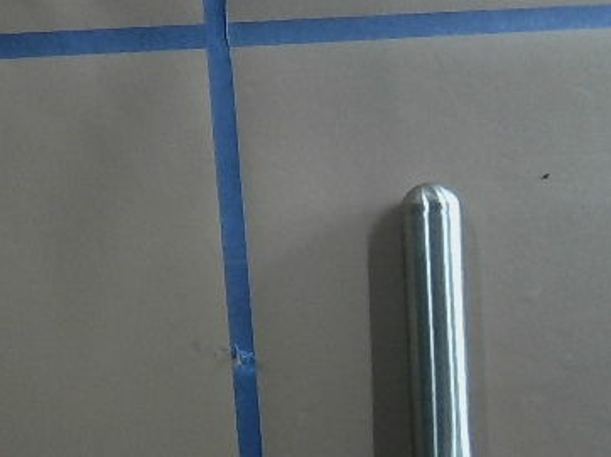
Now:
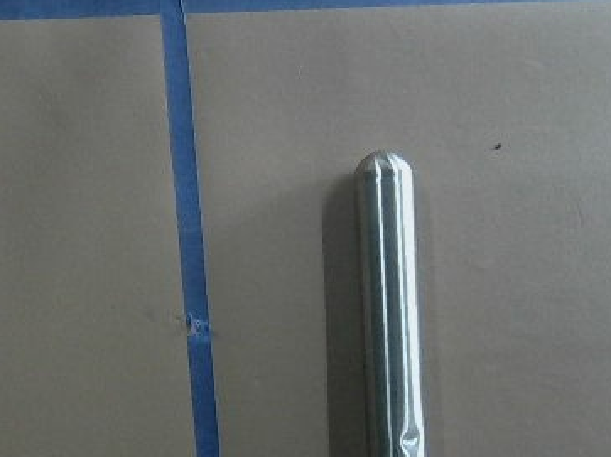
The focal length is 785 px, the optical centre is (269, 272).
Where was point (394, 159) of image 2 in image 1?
[441, 192]
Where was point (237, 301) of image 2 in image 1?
[282, 332]
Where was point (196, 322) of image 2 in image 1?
[242, 354]
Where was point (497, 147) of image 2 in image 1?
[545, 176]
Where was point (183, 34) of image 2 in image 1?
[229, 67]
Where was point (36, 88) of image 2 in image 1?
[84, 123]
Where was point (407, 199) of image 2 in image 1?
[454, 231]
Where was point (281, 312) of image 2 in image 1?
[326, 344]
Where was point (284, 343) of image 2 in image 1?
[329, 374]
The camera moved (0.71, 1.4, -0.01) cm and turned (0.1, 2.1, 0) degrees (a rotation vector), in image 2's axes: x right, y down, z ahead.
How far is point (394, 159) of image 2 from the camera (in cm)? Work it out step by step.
In image 1: (441, 192)
Lens distortion: small
With the camera's turn undone = (441, 192) rotated by (-0.1, -2.1, 0) degrees = (411, 194)
Parallax in y = 194 − 159 = 35 px
Pixels from centre = 194 − 272 = -78 px
Depth = (focal length × move down − pixels from centre × move ahead) / parallax = (785 × 1.4 − (-78) × (-0.01)) / 35 = (1099 − 0.78) / 35 = 1098.22 / 35 = 31.4 cm
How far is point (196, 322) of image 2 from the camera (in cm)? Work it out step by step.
In image 1: (242, 354)
Lens distortion: small
With the camera's turn undone = (242, 354) rotated by (-0.1, -2.1, 0) degrees = (213, 356)
Parallax in y = 356 − 322 = 34 px
Pixels from centre = 356 − 272 = 84 px
Depth = (focal length × move down − pixels from centre × move ahead) / parallax = (785 × 1.4 − 84 × (-0.01)) / 34 = (1099 − (-0.84)) / 34 = 1099.84 / 34 = 32.3 cm
